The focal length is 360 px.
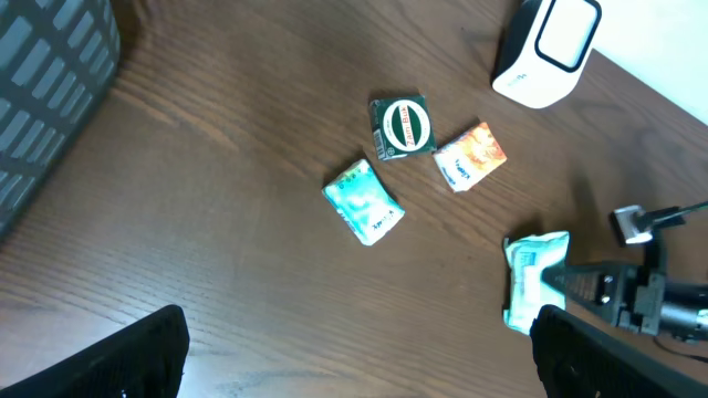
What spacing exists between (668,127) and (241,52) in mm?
667

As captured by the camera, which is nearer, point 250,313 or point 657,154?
point 250,313

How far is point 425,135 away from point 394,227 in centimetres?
10.8

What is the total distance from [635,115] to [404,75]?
0.403 metres

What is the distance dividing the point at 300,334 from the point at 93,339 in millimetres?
179

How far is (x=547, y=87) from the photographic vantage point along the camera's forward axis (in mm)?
438

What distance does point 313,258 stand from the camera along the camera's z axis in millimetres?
373

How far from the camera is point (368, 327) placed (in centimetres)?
38.6

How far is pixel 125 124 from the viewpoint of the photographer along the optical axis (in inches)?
12.83

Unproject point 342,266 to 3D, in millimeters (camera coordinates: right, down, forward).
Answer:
(-15, 71, 382)

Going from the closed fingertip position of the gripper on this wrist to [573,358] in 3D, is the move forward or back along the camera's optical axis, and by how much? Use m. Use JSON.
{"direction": "back", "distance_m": 0.017}

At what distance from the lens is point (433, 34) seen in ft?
1.460

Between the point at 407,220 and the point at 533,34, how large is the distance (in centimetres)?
25.7

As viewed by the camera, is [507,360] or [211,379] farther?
[507,360]

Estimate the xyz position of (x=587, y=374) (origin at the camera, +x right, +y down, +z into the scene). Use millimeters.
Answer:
(48, 36, 74)

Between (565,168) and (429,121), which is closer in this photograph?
(429,121)

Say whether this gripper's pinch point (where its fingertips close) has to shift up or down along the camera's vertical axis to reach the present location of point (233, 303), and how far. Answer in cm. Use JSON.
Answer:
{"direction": "down", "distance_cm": 6.6}

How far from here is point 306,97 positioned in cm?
38.5

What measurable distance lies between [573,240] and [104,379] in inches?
21.66

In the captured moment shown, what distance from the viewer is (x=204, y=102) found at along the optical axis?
35.0cm

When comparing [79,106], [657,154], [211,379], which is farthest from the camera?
[657,154]

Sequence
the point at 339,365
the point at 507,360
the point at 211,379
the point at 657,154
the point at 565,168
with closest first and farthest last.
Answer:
1. the point at 211,379
2. the point at 339,365
3. the point at 507,360
4. the point at 565,168
5. the point at 657,154

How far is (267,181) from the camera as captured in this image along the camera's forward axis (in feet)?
1.194

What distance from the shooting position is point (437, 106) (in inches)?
17.24

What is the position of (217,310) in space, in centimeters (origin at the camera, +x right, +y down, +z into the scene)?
(-13.2, 10.4, 33.8)

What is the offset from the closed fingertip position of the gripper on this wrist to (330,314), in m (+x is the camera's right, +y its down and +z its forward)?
(-0.027, 0.085, 0.278)

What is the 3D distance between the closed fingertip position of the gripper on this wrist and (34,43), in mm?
217
